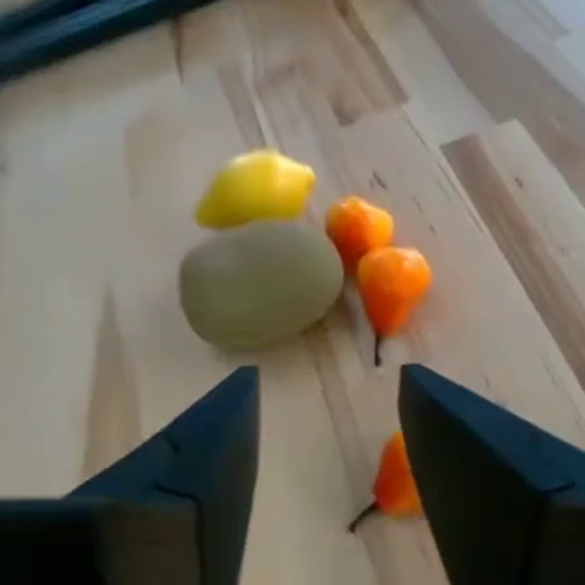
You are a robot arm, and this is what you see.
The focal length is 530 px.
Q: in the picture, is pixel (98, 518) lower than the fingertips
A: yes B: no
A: A
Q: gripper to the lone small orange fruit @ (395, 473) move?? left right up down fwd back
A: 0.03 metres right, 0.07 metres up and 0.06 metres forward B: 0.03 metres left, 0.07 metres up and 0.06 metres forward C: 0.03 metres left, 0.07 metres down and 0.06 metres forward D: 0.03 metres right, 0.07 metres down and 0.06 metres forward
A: D
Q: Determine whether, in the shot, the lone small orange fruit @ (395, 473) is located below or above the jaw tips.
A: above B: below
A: B
